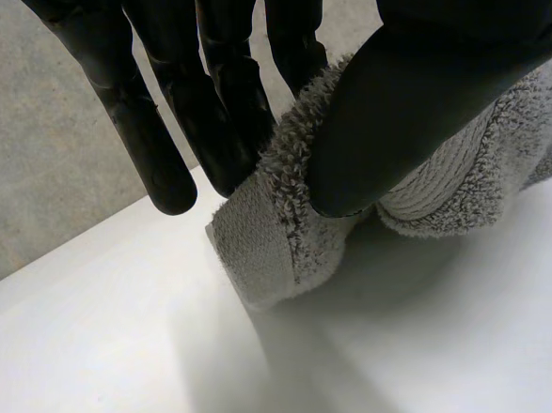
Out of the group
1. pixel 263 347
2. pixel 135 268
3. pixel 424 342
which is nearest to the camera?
pixel 424 342

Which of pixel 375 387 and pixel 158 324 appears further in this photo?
pixel 158 324

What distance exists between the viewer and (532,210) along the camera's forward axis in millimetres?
242

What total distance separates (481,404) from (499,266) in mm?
88

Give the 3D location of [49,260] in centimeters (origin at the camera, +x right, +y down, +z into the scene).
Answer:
(-36.4, 8.7, 59.3)

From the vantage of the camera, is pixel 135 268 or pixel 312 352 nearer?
pixel 312 352

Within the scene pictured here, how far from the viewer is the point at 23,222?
0.611 metres

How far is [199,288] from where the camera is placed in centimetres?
33.5

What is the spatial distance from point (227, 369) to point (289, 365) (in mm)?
45

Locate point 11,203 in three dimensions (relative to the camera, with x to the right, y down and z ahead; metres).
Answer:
(-0.428, -0.005, 0.597)

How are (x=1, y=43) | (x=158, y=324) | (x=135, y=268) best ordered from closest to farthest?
(x=158, y=324), (x=135, y=268), (x=1, y=43)

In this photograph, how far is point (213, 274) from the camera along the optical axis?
1.131 feet

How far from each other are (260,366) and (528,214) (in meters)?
0.200

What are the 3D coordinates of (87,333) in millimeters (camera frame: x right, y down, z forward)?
(-177, 120, 348)

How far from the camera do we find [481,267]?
22.2 cm

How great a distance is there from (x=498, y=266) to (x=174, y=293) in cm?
26.4

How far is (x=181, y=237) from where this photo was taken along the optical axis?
0.444 meters

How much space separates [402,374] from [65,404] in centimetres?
24.7

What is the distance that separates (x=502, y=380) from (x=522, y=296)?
0.052m

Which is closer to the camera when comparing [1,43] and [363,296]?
[363,296]

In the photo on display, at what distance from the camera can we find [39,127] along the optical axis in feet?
1.921

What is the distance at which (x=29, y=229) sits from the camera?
0.617 metres

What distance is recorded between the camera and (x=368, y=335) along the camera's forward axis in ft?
0.708
